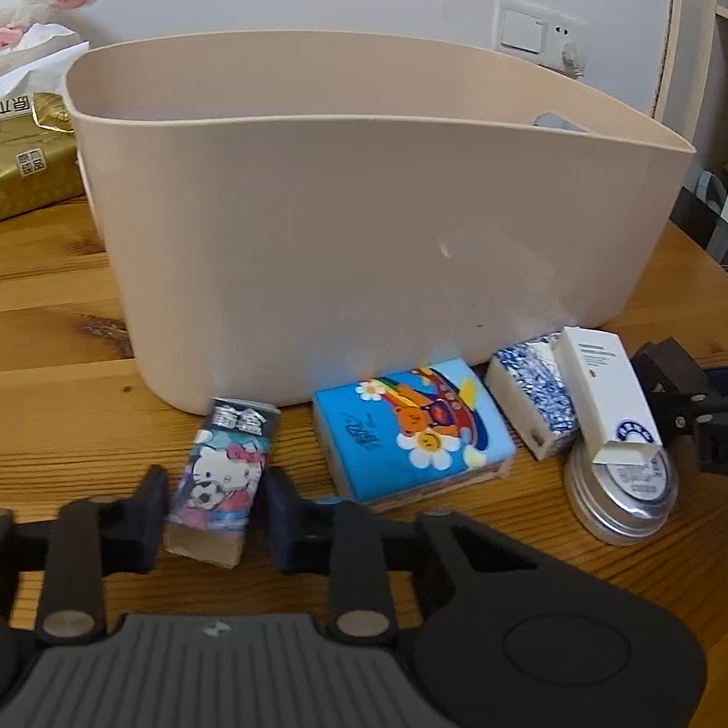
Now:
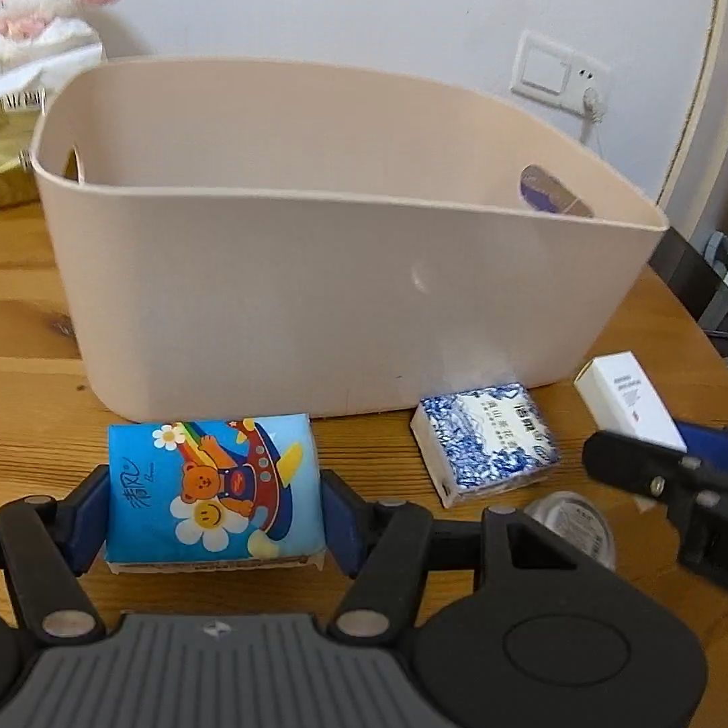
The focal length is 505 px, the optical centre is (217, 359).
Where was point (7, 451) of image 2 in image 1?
[55, 470]
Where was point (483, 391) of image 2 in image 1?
[550, 337]
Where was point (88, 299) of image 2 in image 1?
[146, 270]
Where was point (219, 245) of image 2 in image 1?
[304, 183]
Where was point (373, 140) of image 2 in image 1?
[383, 105]
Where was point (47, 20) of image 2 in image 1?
[25, 26]
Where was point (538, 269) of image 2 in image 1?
[599, 196]
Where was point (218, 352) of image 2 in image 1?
[298, 317]
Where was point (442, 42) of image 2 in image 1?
[420, 13]
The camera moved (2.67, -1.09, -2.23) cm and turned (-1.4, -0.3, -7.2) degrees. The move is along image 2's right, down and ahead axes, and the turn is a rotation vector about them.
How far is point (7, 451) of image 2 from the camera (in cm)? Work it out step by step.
Same point in image 1: (55, 470)
Lens distortion: too large to triangulate
Depth by eye ≈ 20.5 cm
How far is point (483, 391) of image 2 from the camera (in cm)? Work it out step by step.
Same point in image 1: (550, 337)
Lens distortion: too large to triangulate
Depth by eye ≈ 21.1 cm
